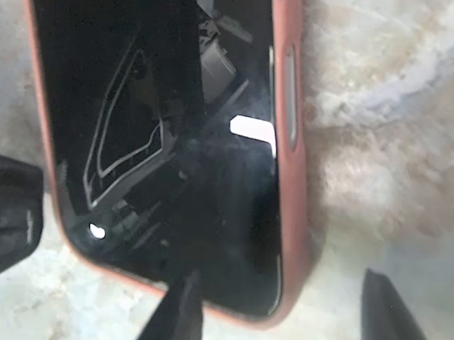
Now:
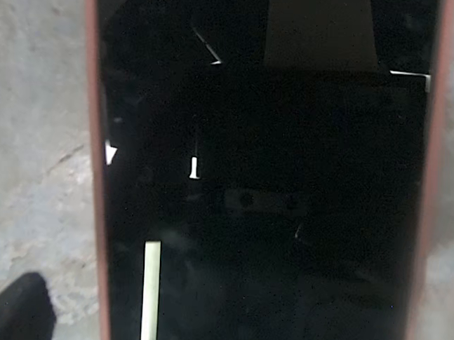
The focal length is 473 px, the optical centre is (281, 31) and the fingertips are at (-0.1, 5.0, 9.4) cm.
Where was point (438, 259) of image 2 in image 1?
[375, 94]
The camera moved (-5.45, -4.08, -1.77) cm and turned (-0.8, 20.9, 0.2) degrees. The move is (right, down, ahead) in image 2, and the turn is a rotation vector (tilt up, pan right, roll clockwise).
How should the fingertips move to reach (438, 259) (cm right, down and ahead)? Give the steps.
Same point in image 1: (375, 94)
Lens distortion: small
Corrected for the turn = (375, 94) rotated by (0.8, -20.9, -0.2) degrees = (201, 87)
Disparity in x = 201 - 438 = -237 px
Pixels from centre = 201 - 281 = -80 px
Depth = (focal length * move right - pixels from centre * move ahead) / disparity = (473 * (-5.45) - (-80) * (-1.77)) / (-237) = (-2577.85 - 141.6) / (-237) = -2719.45 / (-237) = 11.5 cm
Right of the camera ~ 3.9 cm
Down from the camera ~ 5.2 cm
From the fingertips = (right, down, depth) - fingertips = (3.9, 5.2, 11.5) - (-0.1, 5.0, 9.4) = (4.0, 0.2, 2.1) cm
Between the fingers? no
